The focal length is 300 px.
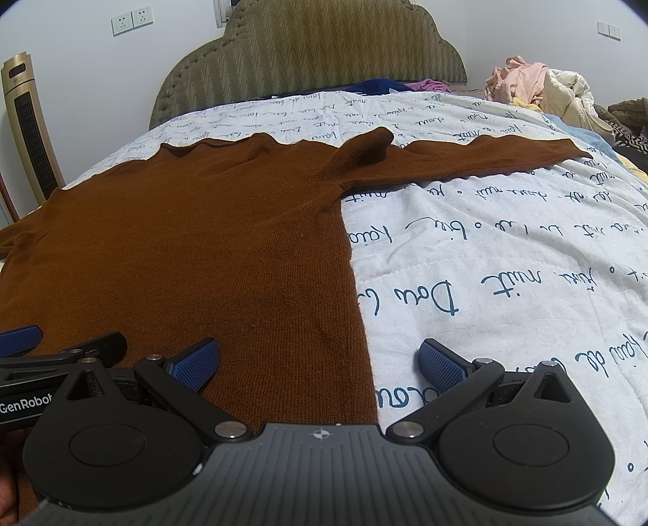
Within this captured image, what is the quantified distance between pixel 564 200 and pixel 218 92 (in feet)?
4.187

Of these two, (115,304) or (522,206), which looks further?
(522,206)

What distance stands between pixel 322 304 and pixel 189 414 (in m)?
0.097

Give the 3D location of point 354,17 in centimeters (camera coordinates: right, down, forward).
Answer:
(15.5, -129.0, 113.0)

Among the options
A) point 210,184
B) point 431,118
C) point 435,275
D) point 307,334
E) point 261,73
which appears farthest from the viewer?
point 261,73

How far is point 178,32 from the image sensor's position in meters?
0.847

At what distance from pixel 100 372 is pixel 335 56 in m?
1.591

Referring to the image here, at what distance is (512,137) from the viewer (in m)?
0.328

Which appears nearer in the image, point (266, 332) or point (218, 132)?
point (266, 332)

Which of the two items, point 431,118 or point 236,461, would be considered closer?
point 236,461

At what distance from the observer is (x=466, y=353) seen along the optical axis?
123 mm

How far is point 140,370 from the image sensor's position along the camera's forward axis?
0.075 m

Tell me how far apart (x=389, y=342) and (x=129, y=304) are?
0.518 ft

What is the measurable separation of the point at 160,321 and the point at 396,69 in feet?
5.944

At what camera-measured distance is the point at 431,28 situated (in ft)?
4.496

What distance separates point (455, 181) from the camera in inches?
10.16

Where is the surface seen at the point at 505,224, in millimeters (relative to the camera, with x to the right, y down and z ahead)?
(136, -35, 197)

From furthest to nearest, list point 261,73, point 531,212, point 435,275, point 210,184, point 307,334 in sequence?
point 261,73 > point 210,184 > point 531,212 > point 435,275 > point 307,334

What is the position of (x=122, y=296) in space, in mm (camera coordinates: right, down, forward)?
(-136, 17, 171)

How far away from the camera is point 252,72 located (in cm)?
108.3

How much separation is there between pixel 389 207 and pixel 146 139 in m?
0.582

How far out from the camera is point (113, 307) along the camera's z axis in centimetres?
16.3

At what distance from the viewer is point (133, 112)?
0.932 m
